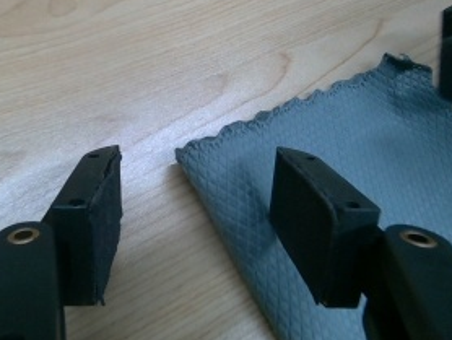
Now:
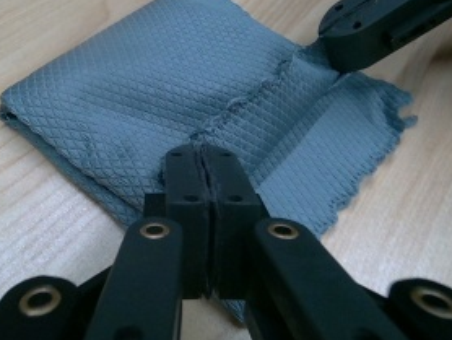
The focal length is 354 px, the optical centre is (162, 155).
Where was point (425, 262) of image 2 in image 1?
out of view
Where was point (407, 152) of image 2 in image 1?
out of view
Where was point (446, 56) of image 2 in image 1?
out of view
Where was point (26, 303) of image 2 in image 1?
on the gripper
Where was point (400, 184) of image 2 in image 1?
out of view
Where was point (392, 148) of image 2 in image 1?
out of view
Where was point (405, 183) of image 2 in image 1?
out of view
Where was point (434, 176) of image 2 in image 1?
out of view
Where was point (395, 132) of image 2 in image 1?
out of view
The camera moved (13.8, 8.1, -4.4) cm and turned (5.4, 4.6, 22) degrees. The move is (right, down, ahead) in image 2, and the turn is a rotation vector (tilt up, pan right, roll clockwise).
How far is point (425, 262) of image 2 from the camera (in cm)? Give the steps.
Match in image 1: out of view, so can't triangulate
Depth ≈ 11.8 cm
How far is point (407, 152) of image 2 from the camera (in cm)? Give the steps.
Match in image 1: out of view, so can't triangulate
Depth ≈ 14.1 cm
